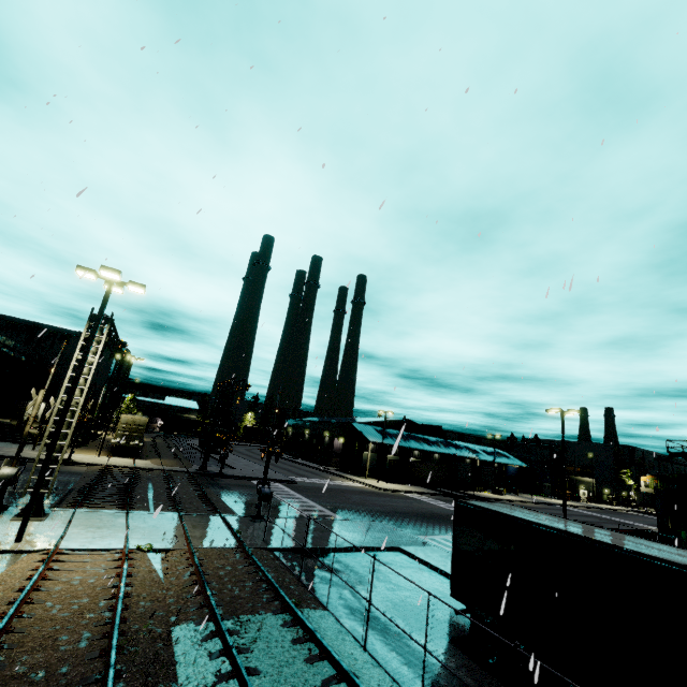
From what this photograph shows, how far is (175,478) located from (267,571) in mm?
20130

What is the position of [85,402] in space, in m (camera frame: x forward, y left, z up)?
(56.84, 42.72, -9.68)

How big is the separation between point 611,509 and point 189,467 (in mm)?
77301

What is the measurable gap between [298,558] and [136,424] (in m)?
29.2

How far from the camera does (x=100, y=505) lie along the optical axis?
17.8 meters

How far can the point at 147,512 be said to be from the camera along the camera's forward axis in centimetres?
1712

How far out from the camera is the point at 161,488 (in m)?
23.9

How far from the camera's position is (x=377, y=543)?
17969 mm

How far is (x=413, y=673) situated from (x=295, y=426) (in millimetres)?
71239

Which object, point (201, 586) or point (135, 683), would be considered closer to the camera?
point (135, 683)

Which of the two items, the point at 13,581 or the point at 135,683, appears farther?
the point at 13,581

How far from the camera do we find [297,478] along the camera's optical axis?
4166cm

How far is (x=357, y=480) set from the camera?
1845 inches

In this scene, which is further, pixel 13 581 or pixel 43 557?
pixel 43 557

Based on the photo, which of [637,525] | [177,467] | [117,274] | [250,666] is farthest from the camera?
[637,525]

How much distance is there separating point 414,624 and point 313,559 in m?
5.77

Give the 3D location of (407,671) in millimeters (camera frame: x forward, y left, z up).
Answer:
(8188, -1522, -7817)

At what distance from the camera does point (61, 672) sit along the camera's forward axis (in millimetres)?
6359

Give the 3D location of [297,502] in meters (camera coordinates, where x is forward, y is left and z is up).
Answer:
(26.78, 3.56, -12.43)

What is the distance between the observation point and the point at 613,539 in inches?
331

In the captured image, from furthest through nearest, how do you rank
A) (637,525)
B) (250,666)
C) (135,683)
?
1. (637,525)
2. (250,666)
3. (135,683)

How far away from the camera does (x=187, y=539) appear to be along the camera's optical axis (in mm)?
14125

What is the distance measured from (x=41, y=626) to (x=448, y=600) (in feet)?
42.0
